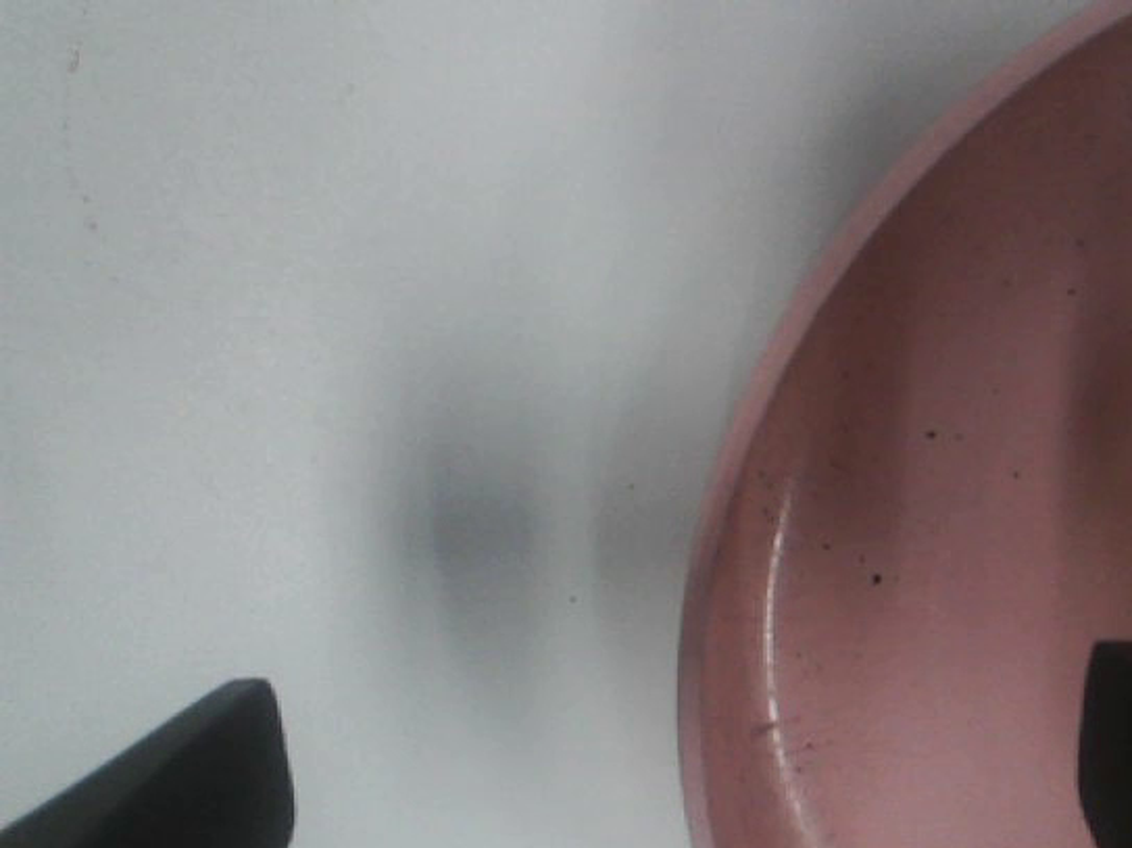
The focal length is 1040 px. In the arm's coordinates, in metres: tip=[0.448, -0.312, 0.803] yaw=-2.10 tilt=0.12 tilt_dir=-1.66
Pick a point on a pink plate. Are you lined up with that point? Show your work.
Pink plate: pixel (1022, 405)
Spot straight below the gripper: (634, 589)
Error right in the picture ~ 0.056 m
Error up in the picture ~ 0.029 m
Picture right, in the arm's axes = (cos(yaw), sin(yaw)) = (cos(-2.10), sin(-2.10)) = (-0.505, -0.863)
Picture up, in the arm's axes = (-sin(yaw), cos(yaw)) = (0.863, -0.505)
Move = error right * picture right + error up * picture up = 0.056 * (-0.505, -0.863) + 0.029 * (0.863, -0.505) = (-0.003, -0.063) m
New position = tip + move = (0.448, -0.312) + (-0.003, -0.063) = (0.445, -0.375) m
Distance to move = sqrt((-0.003)**2 + (-0.063)**2) = 0.063 m
Lined up (within 0.02 m)? 0.063 >= 0.02, so no
